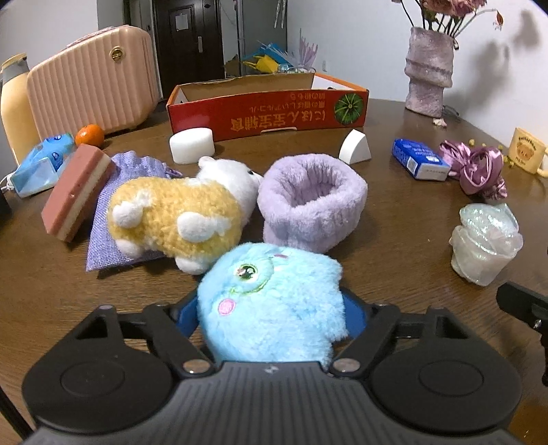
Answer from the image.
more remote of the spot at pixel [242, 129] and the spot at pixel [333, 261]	the spot at pixel [242, 129]
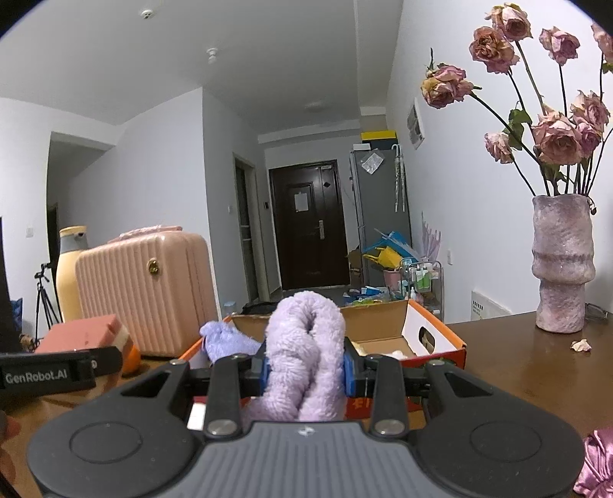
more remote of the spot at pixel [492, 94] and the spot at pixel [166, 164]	the spot at pixel [166, 164]
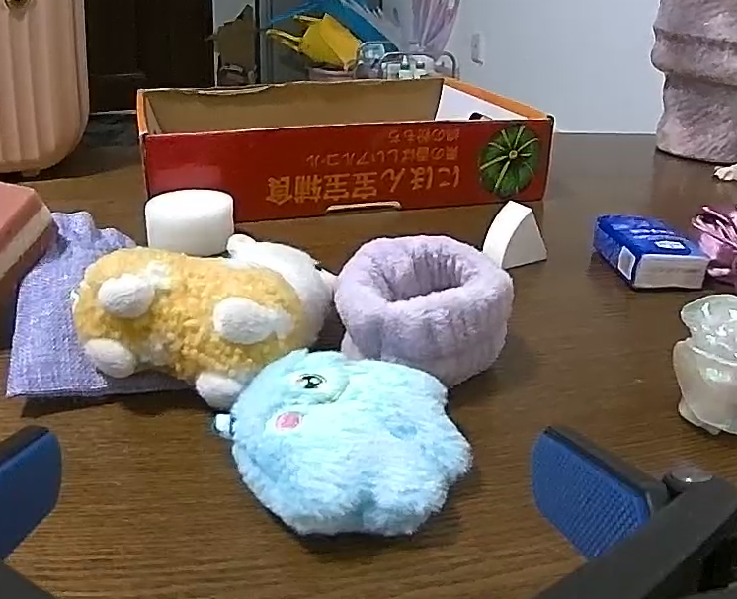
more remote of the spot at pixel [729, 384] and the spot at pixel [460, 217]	the spot at pixel [460, 217]
